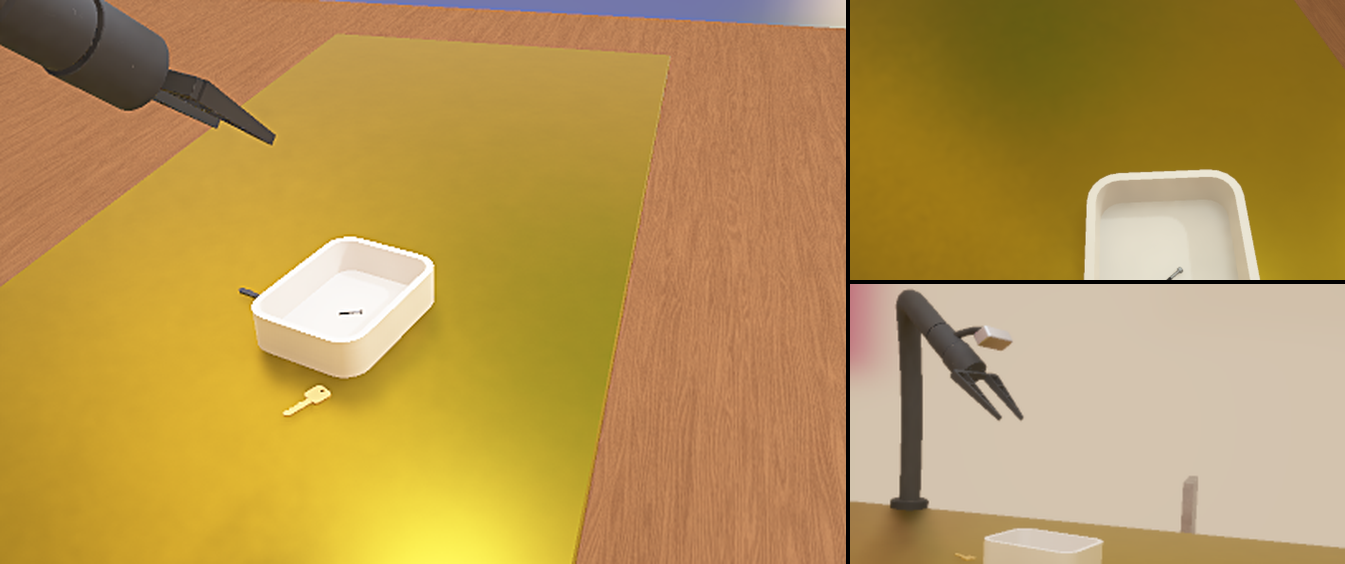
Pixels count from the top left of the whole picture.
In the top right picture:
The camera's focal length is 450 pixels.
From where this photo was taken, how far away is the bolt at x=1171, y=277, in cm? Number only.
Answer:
35.7
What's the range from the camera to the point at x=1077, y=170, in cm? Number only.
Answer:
43.9
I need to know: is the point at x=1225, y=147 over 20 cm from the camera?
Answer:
yep
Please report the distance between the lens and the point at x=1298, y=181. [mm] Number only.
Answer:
407
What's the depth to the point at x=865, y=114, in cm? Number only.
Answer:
50.9
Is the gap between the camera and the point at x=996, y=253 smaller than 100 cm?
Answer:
yep
